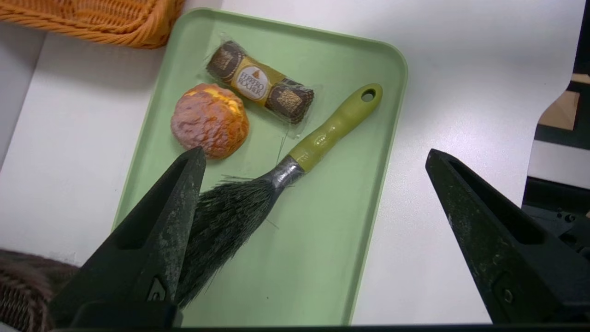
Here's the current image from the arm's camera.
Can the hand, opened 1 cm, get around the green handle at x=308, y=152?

No.

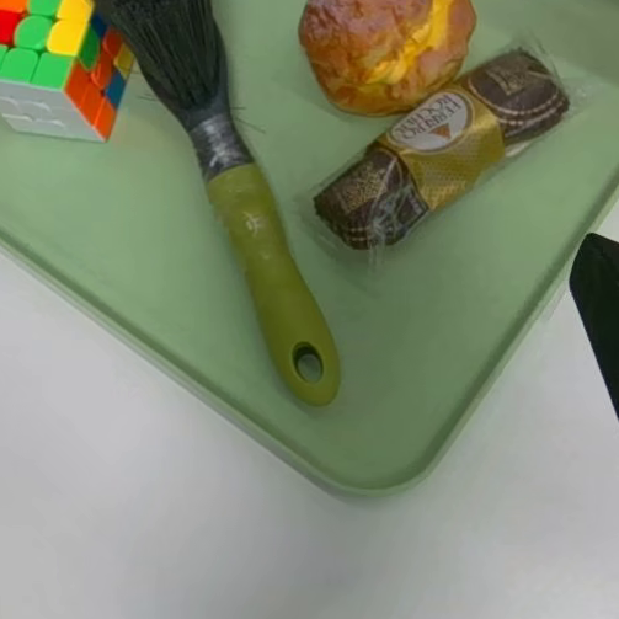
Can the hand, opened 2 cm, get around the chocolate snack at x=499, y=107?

No.

